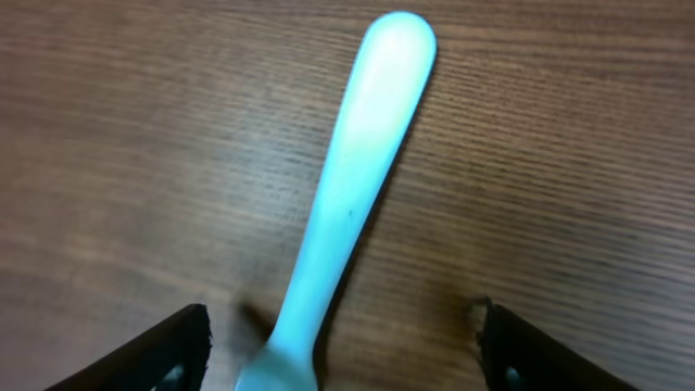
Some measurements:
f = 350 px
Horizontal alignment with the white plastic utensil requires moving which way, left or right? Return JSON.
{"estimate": "right"}
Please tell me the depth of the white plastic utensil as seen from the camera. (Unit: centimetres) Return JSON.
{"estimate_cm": 10.2}
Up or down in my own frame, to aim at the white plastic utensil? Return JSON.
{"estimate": "up"}
